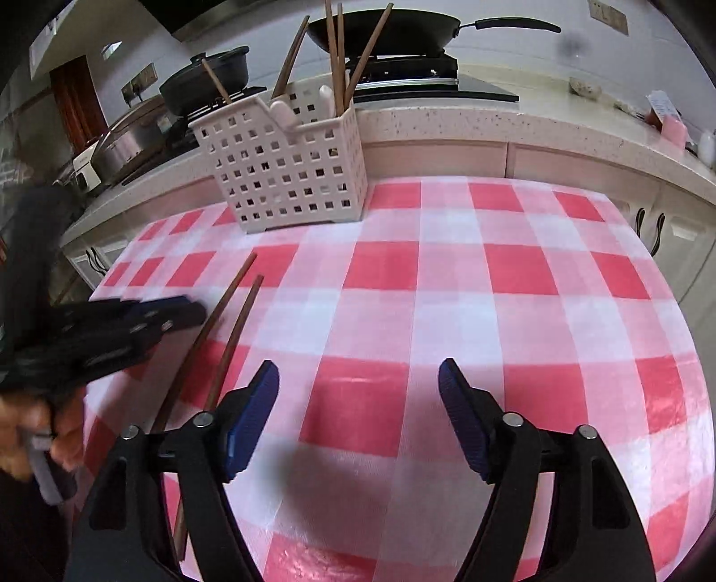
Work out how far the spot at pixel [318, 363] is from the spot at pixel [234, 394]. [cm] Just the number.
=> 8.7
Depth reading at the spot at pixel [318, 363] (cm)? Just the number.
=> 17.1
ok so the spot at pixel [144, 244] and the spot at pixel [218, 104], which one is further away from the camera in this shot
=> spot at pixel [218, 104]
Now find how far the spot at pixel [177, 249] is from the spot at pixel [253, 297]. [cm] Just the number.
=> 20.5
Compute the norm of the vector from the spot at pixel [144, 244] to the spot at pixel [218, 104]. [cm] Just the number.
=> 34.0
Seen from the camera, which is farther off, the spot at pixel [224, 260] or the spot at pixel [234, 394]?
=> spot at pixel [224, 260]
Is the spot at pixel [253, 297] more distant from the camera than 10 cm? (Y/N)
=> Y
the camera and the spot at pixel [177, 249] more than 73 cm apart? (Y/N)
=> N
